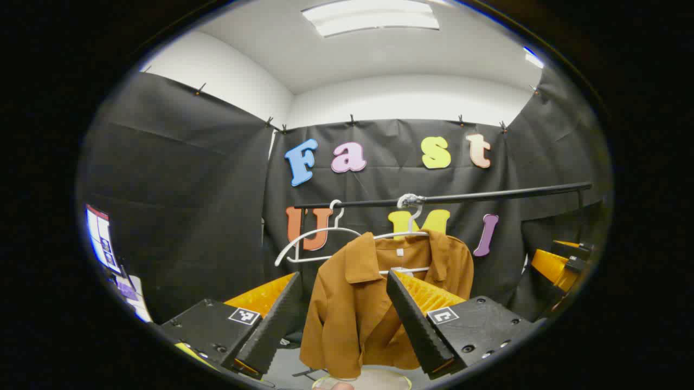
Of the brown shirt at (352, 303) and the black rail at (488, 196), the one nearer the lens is the black rail.
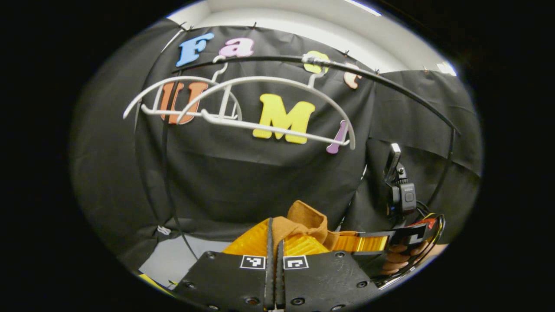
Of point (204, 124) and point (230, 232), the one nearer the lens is point (204, 124).
